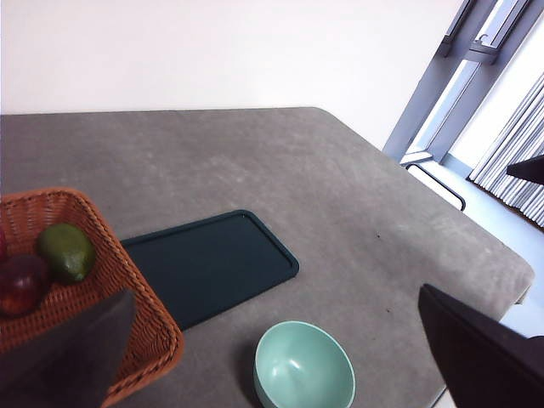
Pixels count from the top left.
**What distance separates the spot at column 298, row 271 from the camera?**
roughly 25.0 in

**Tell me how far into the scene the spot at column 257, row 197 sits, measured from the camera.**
roughly 30.0 in

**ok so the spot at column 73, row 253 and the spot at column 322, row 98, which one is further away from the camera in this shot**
the spot at column 322, row 98

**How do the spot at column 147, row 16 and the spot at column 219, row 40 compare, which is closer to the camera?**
the spot at column 147, row 16

